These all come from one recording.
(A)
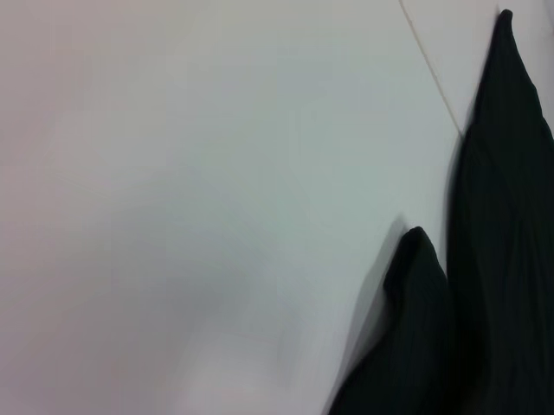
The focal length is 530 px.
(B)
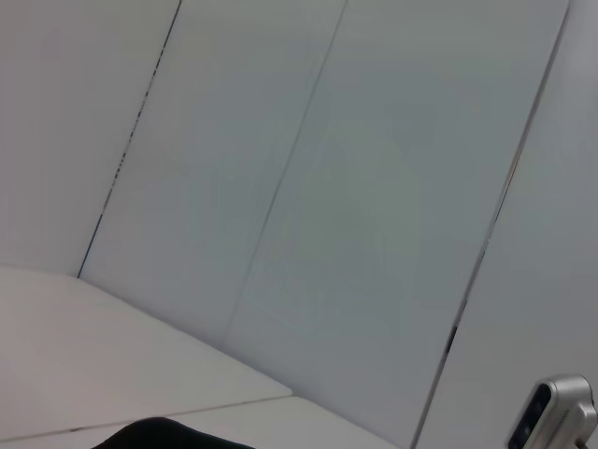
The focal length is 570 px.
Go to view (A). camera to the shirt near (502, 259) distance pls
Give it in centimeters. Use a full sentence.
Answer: The z-distance from the camera to the shirt near (502, 259) is 41.6 cm.
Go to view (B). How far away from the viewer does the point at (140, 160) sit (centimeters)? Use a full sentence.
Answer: Seen from the camera, the point at (140, 160) lies at a depth of 118.7 cm.
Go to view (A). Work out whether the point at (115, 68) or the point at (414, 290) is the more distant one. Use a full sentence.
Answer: Looking at the point at (115, 68) and the point at (414, 290), the one further back is the point at (414, 290).
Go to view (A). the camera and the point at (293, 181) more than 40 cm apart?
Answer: no
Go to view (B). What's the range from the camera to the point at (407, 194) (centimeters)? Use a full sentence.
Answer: In camera coordinates, the point at (407, 194) has a depth of 92.2 cm.
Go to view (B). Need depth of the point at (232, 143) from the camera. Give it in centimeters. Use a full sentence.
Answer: Measured from the camera, the point at (232, 143) is 109.2 cm away.
